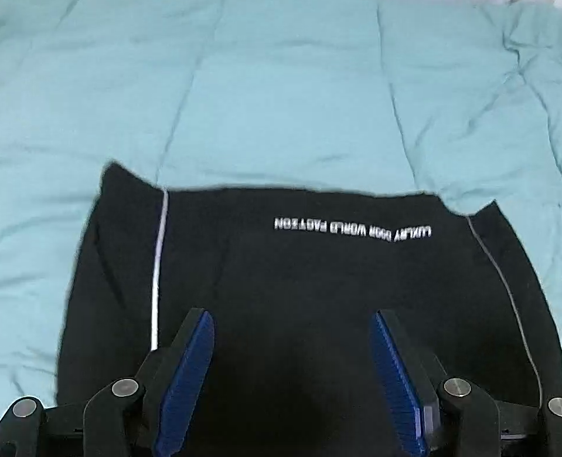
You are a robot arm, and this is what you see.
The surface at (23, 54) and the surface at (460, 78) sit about 97.8 cm from each other.
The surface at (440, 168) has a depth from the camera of 56.5 cm.
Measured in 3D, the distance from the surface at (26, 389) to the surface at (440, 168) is 66.3 cm.
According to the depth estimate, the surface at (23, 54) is 54.8 cm from the camera.
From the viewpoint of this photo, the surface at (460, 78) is 71.2 cm away.
